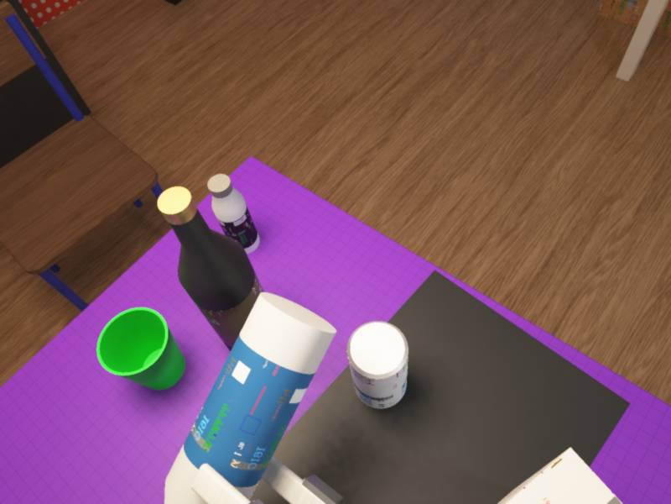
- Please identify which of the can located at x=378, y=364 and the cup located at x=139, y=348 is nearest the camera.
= can
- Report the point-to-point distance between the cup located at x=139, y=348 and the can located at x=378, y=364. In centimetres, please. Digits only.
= 33.5
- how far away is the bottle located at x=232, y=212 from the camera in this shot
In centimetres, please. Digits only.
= 70.7
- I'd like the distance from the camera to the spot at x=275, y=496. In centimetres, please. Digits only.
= 61.1
